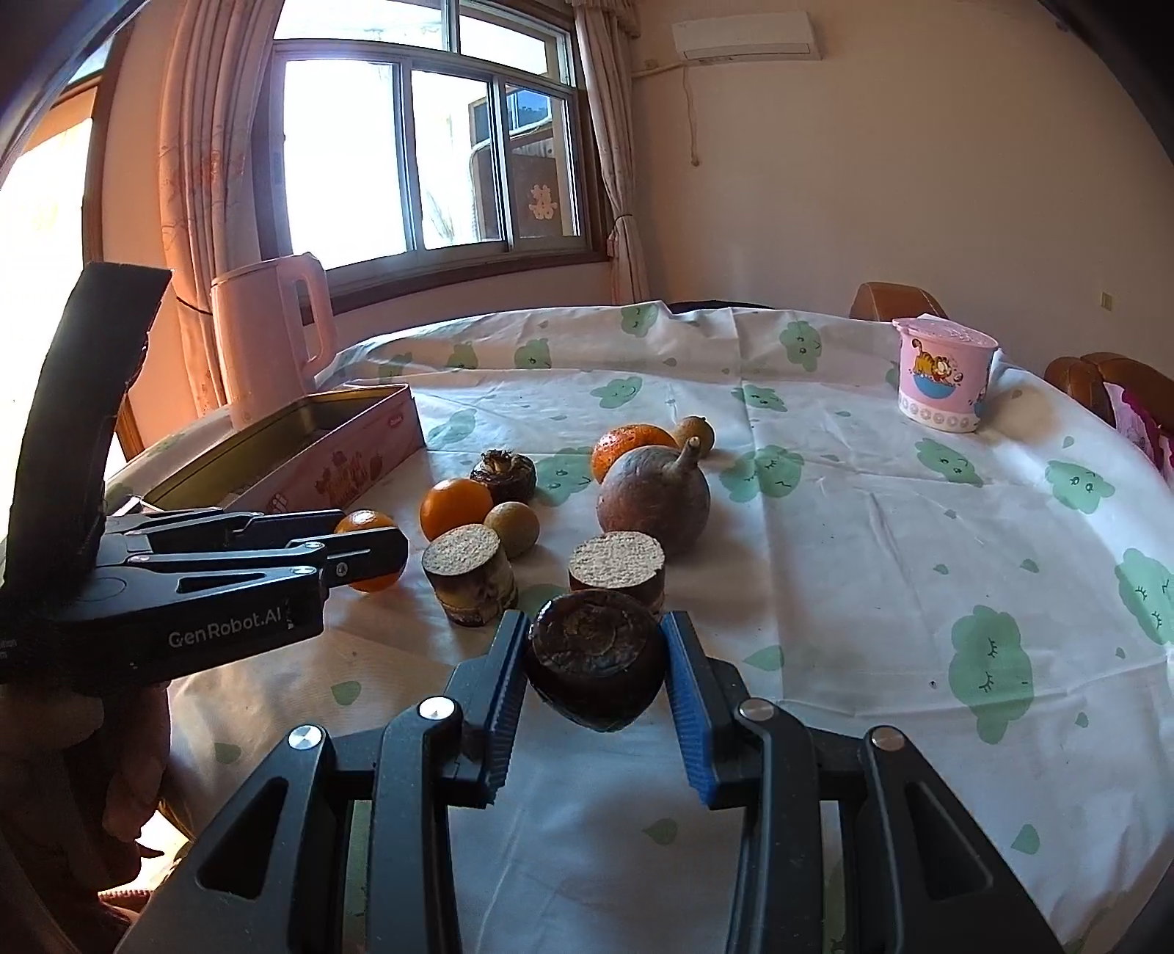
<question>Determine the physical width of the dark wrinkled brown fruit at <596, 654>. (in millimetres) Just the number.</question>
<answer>34</answer>
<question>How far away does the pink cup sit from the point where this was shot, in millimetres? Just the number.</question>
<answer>263</answer>
